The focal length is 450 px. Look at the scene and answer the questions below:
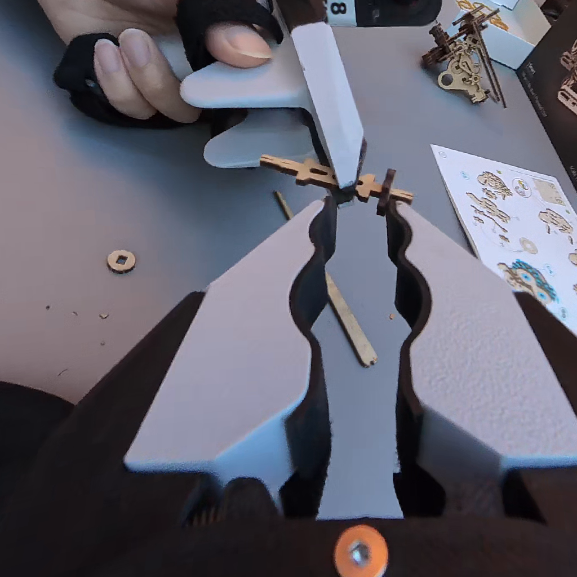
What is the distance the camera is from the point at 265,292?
97 mm

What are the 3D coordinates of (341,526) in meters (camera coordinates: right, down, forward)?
(0.007, 0.027, 0.056)

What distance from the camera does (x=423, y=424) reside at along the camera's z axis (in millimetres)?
70

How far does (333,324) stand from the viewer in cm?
22.1

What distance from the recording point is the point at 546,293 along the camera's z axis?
273 mm

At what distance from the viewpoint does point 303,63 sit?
0.153 meters

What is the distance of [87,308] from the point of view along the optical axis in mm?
191

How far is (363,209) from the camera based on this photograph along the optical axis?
0.872 ft

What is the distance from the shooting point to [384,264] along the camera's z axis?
250 millimetres

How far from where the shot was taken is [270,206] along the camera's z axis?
244 mm

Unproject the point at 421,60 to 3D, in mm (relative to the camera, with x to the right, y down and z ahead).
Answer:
(126, -216, 388)
